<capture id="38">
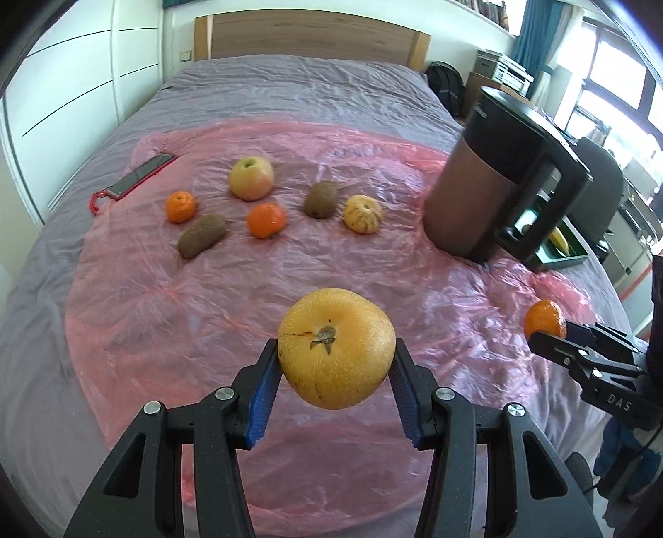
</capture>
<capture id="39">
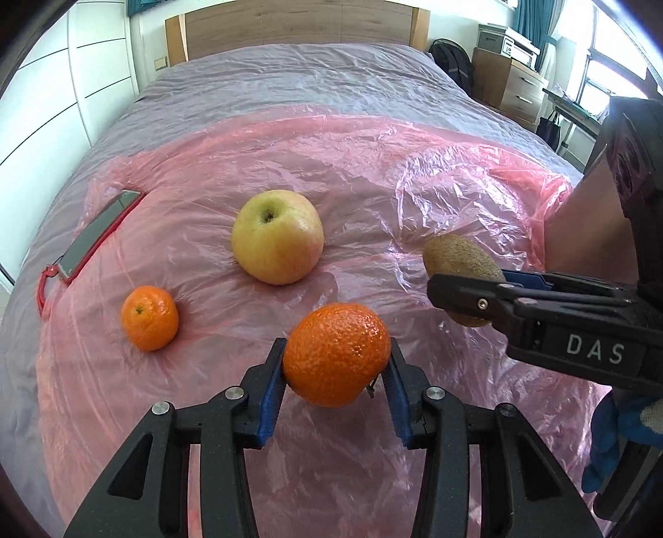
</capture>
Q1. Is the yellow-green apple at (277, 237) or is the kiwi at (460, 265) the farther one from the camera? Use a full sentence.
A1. Between the yellow-green apple at (277, 237) and the kiwi at (460, 265), the greater distance from the camera belongs to the yellow-green apple.

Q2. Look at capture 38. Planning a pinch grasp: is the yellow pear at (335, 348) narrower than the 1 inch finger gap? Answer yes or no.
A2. no

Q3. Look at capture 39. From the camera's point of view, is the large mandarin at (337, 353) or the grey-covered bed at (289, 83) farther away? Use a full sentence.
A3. Checking the grey-covered bed at (289, 83) against the large mandarin at (337, 353), the farther from the camera turns out to be the grey-covered bed.

